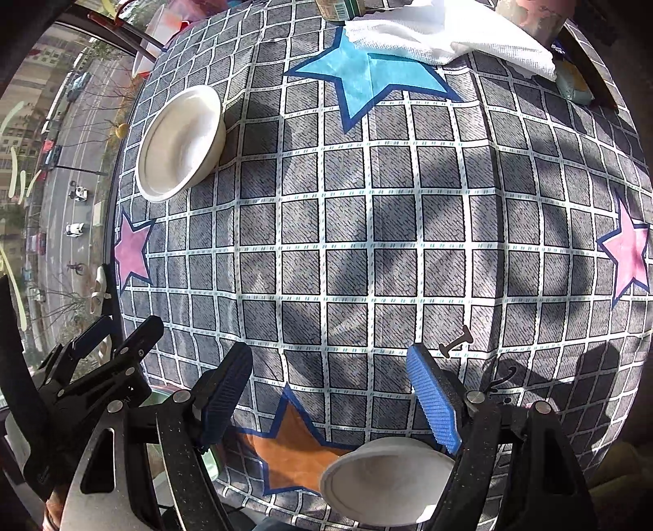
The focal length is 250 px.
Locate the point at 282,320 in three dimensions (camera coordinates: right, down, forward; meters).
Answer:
(-0.041, 0.038, 0.212)

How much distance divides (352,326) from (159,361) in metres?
0.271

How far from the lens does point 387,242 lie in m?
0.183

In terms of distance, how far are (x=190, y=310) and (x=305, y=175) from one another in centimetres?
18.5

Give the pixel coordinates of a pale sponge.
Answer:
[574, 84]

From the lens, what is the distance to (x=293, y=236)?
0.664 feet

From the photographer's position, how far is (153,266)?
25.5 cm

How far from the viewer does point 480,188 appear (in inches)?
6.22

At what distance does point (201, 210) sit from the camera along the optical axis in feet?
0.745

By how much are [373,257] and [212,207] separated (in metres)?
0.163

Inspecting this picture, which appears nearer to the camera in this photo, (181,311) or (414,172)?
(414,172)

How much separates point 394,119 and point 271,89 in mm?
129

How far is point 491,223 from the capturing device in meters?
0.159

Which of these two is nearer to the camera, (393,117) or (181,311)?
(393,117)

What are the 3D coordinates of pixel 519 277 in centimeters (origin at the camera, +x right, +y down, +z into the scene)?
(15.1, 0.0, 15.8)

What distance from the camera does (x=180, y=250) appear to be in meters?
0.240

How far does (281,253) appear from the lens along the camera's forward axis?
0.676ft
